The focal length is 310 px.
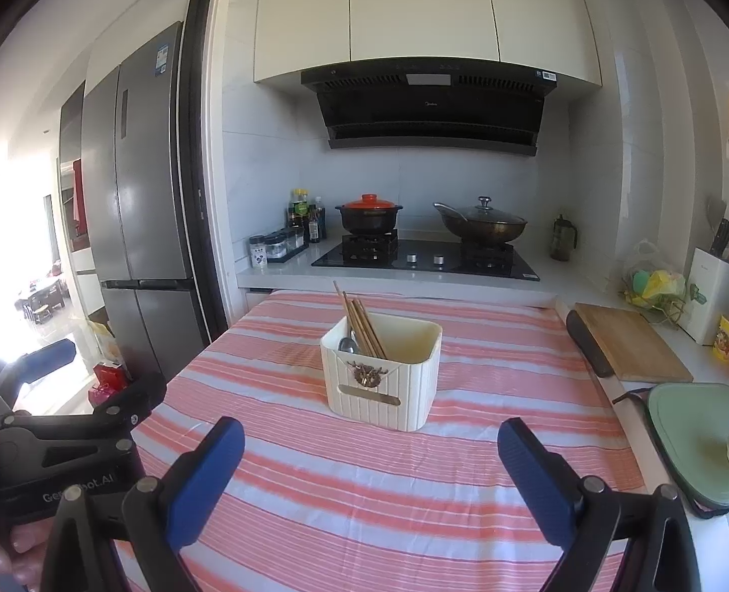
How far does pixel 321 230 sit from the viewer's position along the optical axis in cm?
139.6

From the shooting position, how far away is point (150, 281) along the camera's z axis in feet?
3.488

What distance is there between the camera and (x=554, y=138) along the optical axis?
3.438 ft

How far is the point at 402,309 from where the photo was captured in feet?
2.645

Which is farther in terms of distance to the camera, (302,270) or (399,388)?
(302,270)

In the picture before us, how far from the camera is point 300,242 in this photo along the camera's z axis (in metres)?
1.260

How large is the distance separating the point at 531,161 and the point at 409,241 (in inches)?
26.40

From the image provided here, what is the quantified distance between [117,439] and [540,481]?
0.523 feet

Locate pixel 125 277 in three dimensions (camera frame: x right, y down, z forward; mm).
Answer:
(-1097, -116, 1108)

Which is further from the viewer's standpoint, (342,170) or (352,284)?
(342,170)

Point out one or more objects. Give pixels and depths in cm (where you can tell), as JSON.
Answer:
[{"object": "red-lidded pot", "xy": [370, 216], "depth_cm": 106.7}, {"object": "fridge", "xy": [134, 206], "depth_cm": 94.3}, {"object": "wok", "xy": [481, 223], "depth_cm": 91.9}, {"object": "wooden cutting board", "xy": [632, 341], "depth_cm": 46.4}, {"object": "chopsticks", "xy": [363, 324], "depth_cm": 50.1}, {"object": "green tray", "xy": [702, 442]}]

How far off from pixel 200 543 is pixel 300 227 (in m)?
1.184

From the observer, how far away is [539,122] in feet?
3.020

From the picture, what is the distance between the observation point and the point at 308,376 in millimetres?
551

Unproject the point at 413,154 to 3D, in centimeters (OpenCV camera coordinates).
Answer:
(21.2, -63.0, 125.6)

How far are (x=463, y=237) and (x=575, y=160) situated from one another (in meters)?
0.663

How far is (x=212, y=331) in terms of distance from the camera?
103.9 cm

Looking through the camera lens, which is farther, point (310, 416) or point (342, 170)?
point (342, 170)
